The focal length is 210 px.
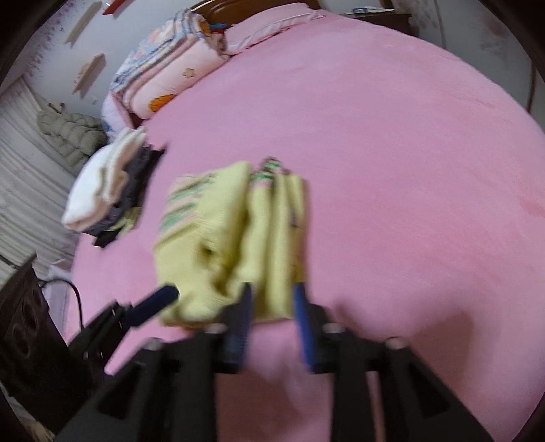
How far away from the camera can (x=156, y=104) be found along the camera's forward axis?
93.7 centimetres

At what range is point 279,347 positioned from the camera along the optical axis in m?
0.176

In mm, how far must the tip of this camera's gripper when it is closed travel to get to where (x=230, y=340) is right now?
59

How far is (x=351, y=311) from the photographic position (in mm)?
163

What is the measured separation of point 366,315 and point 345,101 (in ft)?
1.033

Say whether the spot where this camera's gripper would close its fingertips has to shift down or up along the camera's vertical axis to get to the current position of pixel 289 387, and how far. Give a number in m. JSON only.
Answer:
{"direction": "down", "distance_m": 0.102}

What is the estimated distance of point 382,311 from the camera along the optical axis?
150 mm

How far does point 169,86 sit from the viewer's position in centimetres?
86.0

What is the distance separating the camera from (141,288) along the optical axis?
32.1 cm

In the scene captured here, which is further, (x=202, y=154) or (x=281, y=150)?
(x=202, y=154)

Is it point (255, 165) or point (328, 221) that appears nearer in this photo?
point (328, 221)

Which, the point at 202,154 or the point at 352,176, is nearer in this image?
the point at 352,176

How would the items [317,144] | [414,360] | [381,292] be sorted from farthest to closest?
[317,144] > [381,292] > [414,360]

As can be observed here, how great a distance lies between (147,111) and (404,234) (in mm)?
1406

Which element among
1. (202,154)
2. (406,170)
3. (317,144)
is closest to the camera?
(406,170)

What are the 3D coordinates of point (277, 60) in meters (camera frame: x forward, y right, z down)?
(0.510, 0.018, -0.563)

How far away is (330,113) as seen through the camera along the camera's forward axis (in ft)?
0.926

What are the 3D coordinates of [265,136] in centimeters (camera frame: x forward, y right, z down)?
(32.5, -1.1, -16.3)

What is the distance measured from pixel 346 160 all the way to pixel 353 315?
174 mm

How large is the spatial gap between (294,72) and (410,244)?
48.2 centimetres

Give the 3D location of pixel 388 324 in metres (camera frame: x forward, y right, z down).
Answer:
(0.143, 0.096, 0.075)

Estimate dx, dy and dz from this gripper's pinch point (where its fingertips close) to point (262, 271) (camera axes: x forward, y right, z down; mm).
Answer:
(46, -9, -5)

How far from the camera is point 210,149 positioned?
395 millimetres

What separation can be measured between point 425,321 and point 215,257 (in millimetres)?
189

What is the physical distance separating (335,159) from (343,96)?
15.8 centimetres

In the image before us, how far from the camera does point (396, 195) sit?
0.609 ft

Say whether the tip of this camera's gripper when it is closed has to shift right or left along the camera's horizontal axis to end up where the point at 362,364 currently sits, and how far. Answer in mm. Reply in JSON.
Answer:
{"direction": "right", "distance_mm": 30}
